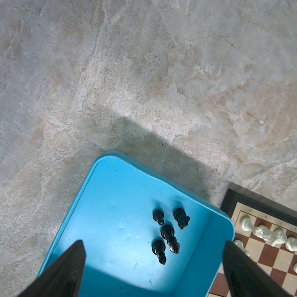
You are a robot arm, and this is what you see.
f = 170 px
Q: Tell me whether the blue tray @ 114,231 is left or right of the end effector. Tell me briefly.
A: For the blue tray @ 114,231, it's left.
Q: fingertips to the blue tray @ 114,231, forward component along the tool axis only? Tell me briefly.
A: 10 centimetres or so.
